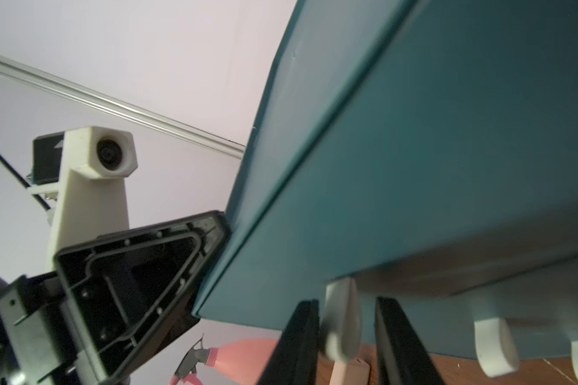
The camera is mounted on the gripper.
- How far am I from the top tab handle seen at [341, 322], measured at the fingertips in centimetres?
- 1.0 cm.
